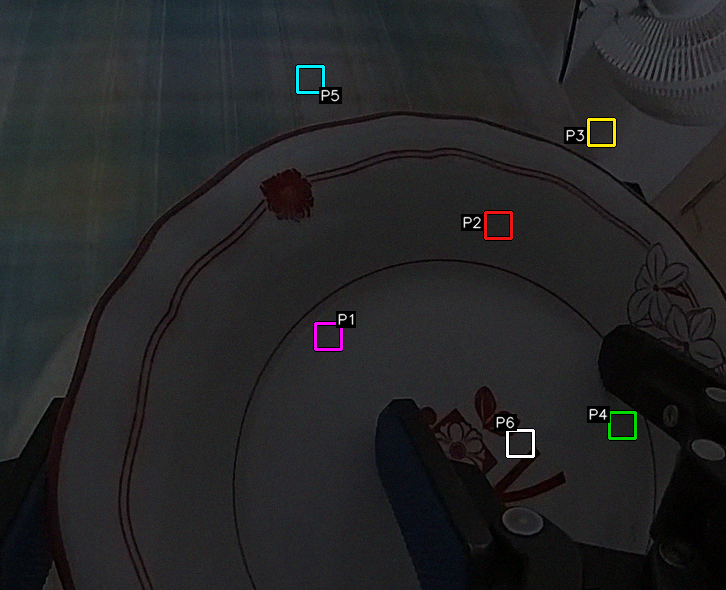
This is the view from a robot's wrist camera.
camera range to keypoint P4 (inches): 5.7
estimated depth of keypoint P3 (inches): 40.9
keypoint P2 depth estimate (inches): 6.0
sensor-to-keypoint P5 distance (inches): 10.2
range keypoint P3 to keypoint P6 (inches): 41.9
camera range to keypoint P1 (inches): 5.3
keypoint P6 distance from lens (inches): 5.5
